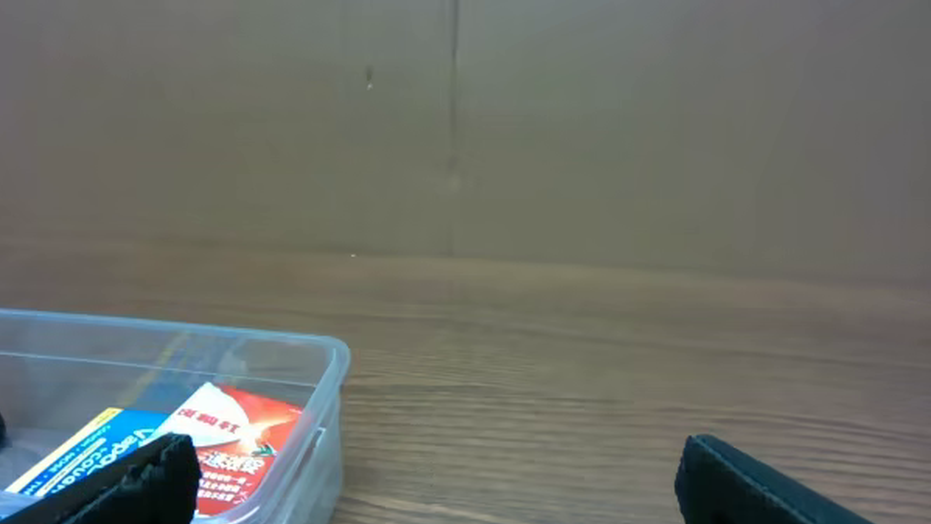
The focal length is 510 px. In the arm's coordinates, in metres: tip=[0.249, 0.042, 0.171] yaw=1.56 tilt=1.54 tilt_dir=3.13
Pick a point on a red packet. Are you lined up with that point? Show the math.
Red packet: at (237, 422)
Going straight down, the gripper lands: below the image
Gap right in the image ≈ -0.105 m
Gap up in the image ≈ 0.134 m
Image right, in the arm's axes = (cos(yaw), sin(yaw)) = (cos(1.56), sin(1.56)) = (0.011, 1.000)
Image up, in the arm's axes = (-sin(yaw), cos(yaw)) = (-1.000, 0.011)
Move = gap right × image right + gap up × image up = -0.105 × (0.011, 1.000) + 0.134 × (-1.000, 0.011) = (-0.135, -0.104) m
Goal = tip + move = (0.249, 0.042) + (-0.135, -0.104) = (0.114, -0.062) m
Length of the move = √((-0.135)² + (-0.104)²) = 0.170 m
Lined up (within 0.02 m)? 0.170 ≥ 0.02, so no
